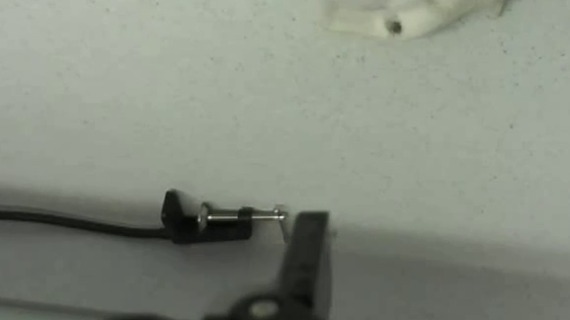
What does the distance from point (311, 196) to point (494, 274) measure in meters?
0.20

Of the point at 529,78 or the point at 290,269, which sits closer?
the point at 290,269

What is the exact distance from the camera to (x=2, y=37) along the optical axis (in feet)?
2.03

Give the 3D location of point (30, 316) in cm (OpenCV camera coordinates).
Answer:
(-23.8, 14.8, 73.0)

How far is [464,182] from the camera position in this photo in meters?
0.64

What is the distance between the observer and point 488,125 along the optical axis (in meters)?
0.59

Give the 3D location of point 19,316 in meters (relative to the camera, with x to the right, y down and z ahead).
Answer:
(-0.248, 0.148, 0.730)

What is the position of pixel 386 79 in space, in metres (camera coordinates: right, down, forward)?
(0.082, -0.065, 0.575)

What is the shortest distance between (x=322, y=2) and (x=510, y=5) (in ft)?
0.45

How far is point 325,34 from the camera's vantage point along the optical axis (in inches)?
21.90

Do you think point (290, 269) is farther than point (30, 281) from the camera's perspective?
No

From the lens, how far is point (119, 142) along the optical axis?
27.35 inches

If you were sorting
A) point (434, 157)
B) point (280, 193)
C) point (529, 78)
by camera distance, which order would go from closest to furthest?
point (529, 78)
point (434, 157)
point (280, 193)

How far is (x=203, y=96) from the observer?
630mm

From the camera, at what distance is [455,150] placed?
61.4 cm

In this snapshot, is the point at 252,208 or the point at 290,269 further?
the point at 252,208

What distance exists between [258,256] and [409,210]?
6.52 inches

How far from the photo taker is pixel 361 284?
2.357 feet

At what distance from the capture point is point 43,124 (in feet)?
2.27

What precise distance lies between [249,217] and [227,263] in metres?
0.05

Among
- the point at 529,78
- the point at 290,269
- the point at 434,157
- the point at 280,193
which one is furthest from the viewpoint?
the point at 280,193

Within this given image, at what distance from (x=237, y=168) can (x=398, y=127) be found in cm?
16.6

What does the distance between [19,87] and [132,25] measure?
13.9 cm
